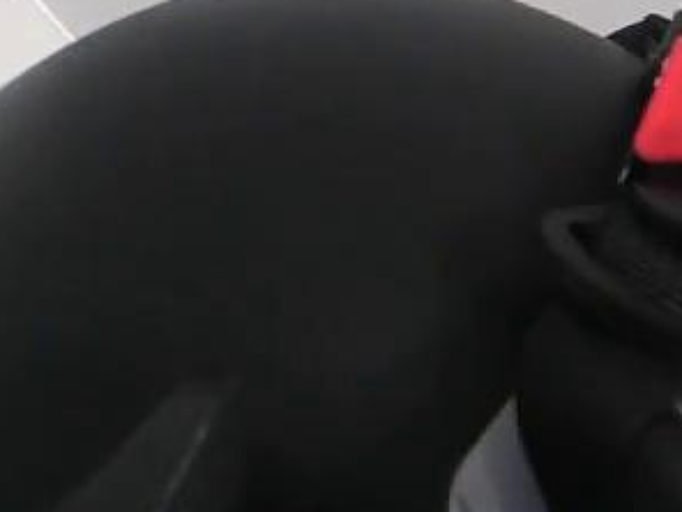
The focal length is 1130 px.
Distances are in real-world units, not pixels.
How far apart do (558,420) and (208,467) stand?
0.104 feet

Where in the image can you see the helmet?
(224, 206)

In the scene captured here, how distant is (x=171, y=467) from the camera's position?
3.75 inches

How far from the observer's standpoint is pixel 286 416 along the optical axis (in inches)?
4.08

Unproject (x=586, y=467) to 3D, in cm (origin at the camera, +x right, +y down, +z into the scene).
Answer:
(2.3, 1.9, 10.5)

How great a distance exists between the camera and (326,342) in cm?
10.7

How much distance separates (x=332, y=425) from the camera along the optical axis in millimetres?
103

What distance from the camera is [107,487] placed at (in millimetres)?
96

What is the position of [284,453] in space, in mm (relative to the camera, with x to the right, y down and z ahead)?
(-5, 17, 102)

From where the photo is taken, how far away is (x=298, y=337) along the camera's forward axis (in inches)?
4.24

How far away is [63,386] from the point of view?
0.110 m

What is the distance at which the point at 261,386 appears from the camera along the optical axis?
0.106 meters
